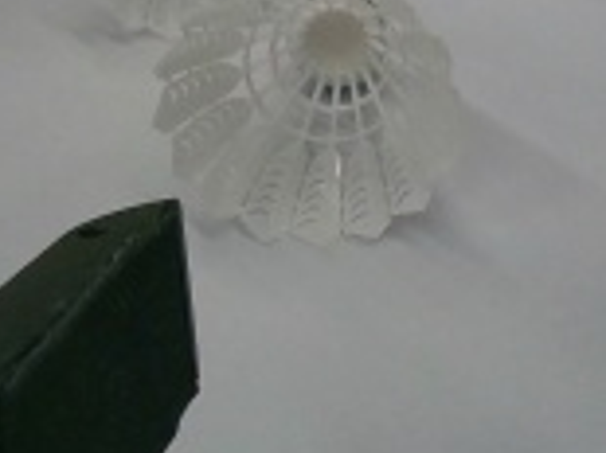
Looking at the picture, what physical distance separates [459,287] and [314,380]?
1.48 inches

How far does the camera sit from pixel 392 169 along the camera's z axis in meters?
0.202

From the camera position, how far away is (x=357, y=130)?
20.4 centimetres

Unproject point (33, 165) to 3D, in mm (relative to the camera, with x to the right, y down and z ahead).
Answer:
(-65, -15, 225)

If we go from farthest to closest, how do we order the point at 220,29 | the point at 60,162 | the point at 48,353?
the point at 60,162, the point at 220,29, the point at 48,353

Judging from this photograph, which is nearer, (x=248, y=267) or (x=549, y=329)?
(x=549, y=329)

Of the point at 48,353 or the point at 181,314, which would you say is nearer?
the point at 48,353

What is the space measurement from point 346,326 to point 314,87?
58mm

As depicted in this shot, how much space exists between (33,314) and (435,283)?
0.388 ft

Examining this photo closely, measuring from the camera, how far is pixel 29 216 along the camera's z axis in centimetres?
21.1

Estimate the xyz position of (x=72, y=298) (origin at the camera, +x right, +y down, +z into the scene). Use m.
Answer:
(-0.019, 0.006, 0.079)

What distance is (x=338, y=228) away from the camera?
0.651 feet

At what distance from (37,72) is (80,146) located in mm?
40

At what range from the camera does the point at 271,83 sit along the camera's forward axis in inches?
7.93

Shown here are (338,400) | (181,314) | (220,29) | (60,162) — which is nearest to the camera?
(181,314)

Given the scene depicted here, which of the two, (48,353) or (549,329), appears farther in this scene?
(549,329)

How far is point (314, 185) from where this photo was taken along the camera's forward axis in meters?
0.209

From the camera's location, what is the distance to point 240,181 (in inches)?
8.10

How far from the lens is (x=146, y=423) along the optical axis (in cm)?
9.1

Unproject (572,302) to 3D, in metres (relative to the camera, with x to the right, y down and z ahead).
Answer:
(0.057, 0.016, 0.175)

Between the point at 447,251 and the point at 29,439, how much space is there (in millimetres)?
130

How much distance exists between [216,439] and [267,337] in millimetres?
24

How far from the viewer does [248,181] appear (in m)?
0.207
